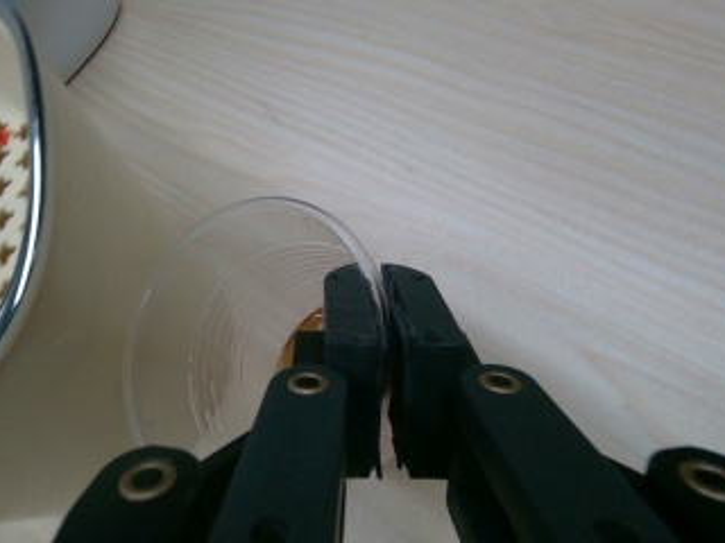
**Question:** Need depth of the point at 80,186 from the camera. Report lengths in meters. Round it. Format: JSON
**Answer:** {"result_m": 0.12}

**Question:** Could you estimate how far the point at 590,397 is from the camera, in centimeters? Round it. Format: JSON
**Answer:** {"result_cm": 19}

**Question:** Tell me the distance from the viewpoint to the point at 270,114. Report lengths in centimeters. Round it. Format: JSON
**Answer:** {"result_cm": 27}

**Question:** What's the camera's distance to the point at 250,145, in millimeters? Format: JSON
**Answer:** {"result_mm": 266}

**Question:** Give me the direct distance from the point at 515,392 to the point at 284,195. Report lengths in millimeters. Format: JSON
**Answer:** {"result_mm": 196}

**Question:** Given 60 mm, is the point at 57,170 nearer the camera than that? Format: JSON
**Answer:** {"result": false}

